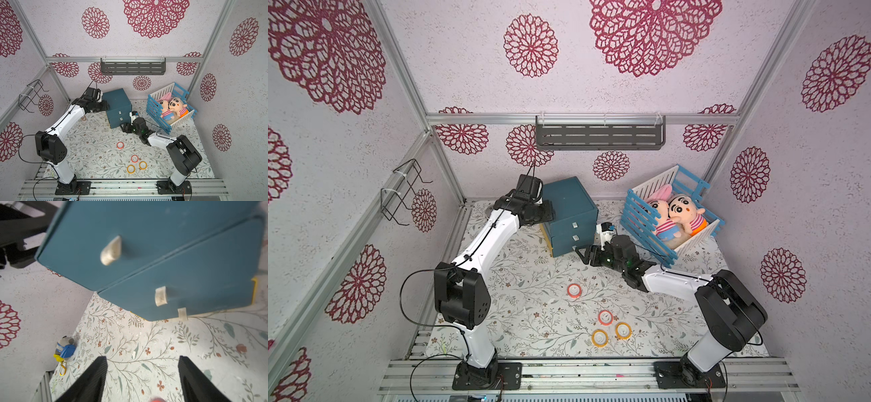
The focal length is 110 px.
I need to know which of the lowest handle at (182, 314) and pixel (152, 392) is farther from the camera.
Pixel (152, 392)
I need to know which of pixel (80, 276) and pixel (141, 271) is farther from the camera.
Pixel (80, 276)
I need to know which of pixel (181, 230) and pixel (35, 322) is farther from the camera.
Pixel (35, 322)
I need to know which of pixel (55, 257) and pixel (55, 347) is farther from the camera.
Pixel (55, 347)
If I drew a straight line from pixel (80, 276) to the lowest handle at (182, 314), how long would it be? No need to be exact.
About 6 in
